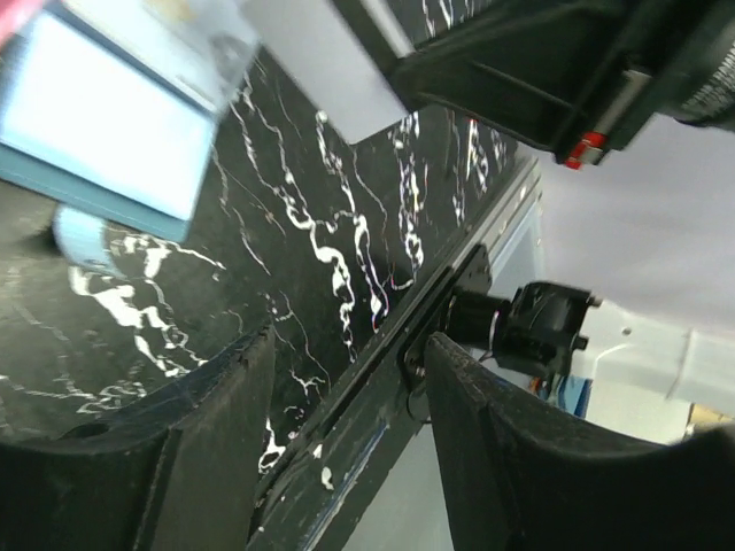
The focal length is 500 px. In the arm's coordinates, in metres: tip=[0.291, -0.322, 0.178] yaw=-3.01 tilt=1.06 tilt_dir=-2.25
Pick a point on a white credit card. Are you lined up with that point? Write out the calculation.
White credit card: at (190, 37)
Spot straight below the gripper: (89, 269)
Error right in the picture ≈ 0.052 m
Error up in the picture ≈ 0.114 m
Picture right, in the arm's axes = (cos(yaw), sin(yaw)) = (cos(-3.01), sin(-3.01)) = (-0.991, -0.131)
Picture up, in the arm's axes = (-sin(yaw), cos(yaw)) = (0.131, -0.991)
Move = error right * picture right + error up * picture up = 0.052 * (-0.991, -0.131) + 0.114 * (0.131, -0.991) = (-0.037, -0.120) m
Goal = tip + move = (0.291, -0.322) + (-0.037, -0.120) = (0.254, -0.442) m
Length of the move = sqrt((-0.037)^2 + (-0.120)^2) = 0.126 m
Lined up (within 0.02 m)? 0.126 >= 0.02, so no
